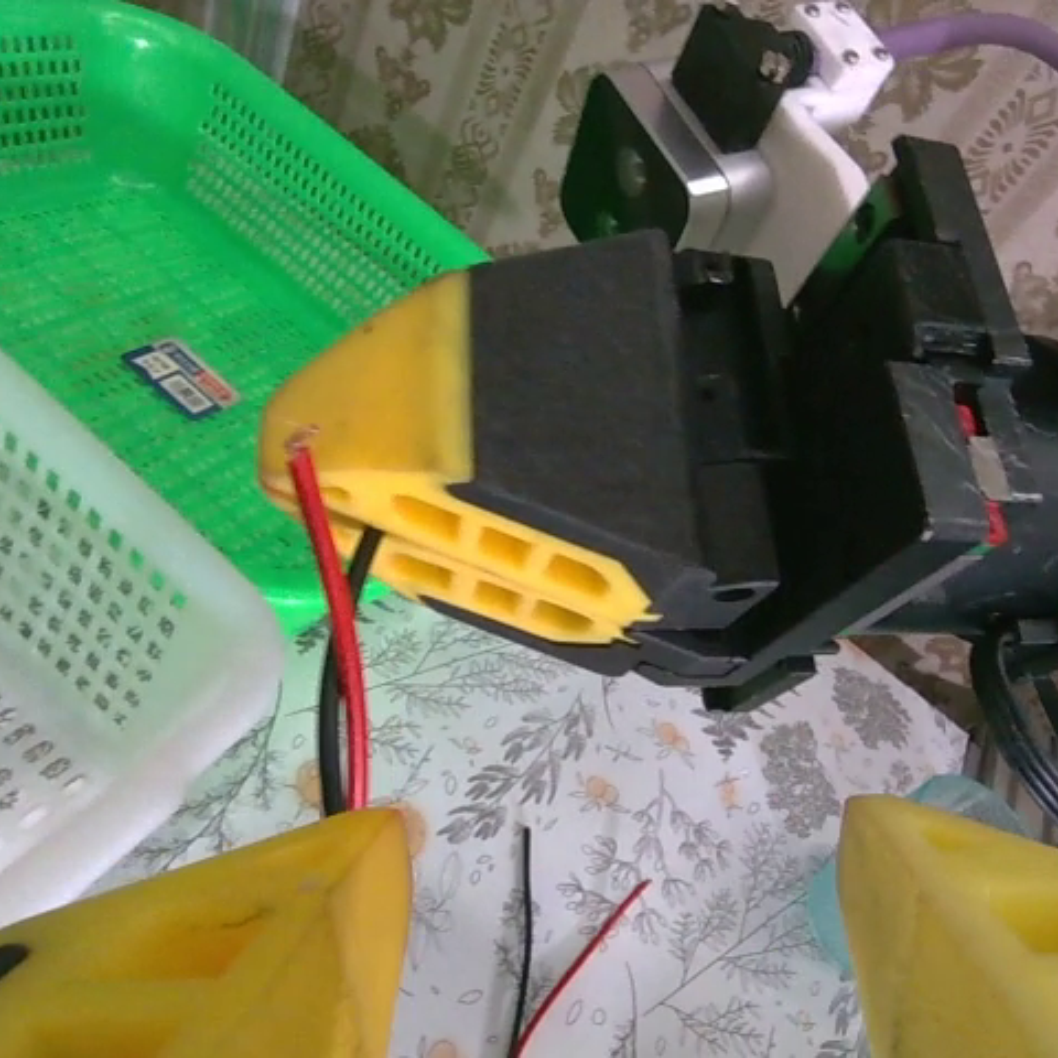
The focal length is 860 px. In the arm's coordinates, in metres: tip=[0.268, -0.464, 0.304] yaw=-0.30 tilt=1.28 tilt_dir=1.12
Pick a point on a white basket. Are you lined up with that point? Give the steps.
White basket: pixel (84, 651)
Going straight down, the gripper lands: below the picture
Gap right in the picture ~ -0.106 m
Gap up in the picture ~ 0.151 m
Picture right, in the arm's axes = (cos(yaw), sin(yaw)) = (cos(-0.30), sin(-0.30)) = (0.955, -0.296)
Picture up, in the arm's axes = (-sin(yaw), cos(yaw)) = (0.296, 0.955)
Move = gap right * picture right + gap up * picture up = -0.106 * (0.955, -0.296) + 0.151 * (0.296, 0.955) = (-0.057, 0.176) m
New position = tip + move = (0.268, -0.464) + (-0.057, 0.176) = (0.211, -0.288) m
Length of the move = sqrt((-0.057)**2 + 0.176**2) = 0.185 m
Lined up (within 0.02 m)? 0.185 >= 0.02, so no
